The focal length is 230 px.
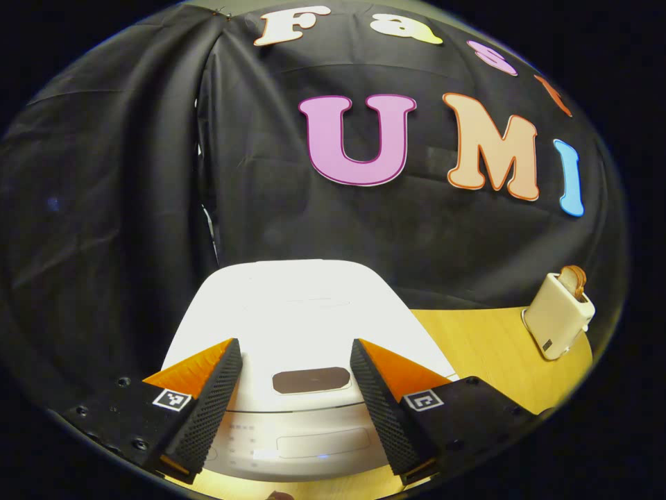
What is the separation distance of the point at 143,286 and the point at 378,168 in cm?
70.0

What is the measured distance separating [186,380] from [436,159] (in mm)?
670

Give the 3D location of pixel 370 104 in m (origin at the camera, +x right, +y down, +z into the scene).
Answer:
(0.123, -0.449, 0.482)

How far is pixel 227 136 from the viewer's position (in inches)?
21.14

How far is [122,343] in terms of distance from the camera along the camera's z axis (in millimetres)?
290

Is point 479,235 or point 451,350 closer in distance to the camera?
point 451,350

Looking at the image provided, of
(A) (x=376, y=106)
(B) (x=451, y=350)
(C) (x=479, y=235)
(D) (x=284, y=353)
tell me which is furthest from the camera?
(C) (x=479, y=235)

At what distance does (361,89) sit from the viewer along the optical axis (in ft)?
1.530

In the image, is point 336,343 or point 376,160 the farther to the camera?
point 376,160

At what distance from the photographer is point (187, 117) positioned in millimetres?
425

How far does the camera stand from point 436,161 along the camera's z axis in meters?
0.517

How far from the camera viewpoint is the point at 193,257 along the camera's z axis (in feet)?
1.828

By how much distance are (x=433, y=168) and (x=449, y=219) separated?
0.167 m

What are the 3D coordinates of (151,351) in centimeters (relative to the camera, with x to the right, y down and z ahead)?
(-46.7, 31.4, 38.1)

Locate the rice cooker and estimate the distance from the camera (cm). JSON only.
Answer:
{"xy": [297, 319], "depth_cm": 21.0}

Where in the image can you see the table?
(492,347)

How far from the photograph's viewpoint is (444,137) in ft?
1.582

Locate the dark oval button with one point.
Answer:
[311,380]

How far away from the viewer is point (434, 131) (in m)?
0.481

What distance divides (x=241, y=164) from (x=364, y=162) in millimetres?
359
